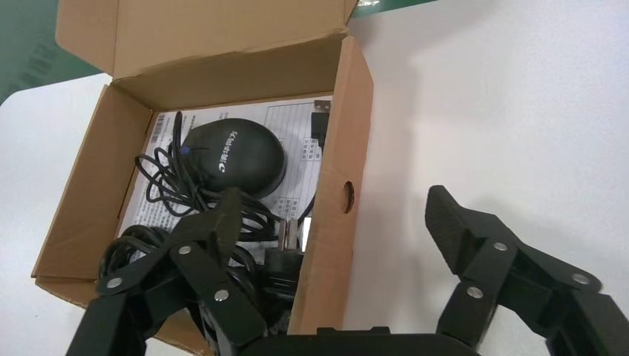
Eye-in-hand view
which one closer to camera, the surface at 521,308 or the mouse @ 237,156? The surface at 521,308.
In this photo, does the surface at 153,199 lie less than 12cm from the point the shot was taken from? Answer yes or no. No.
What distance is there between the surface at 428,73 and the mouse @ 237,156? 12.3cm.
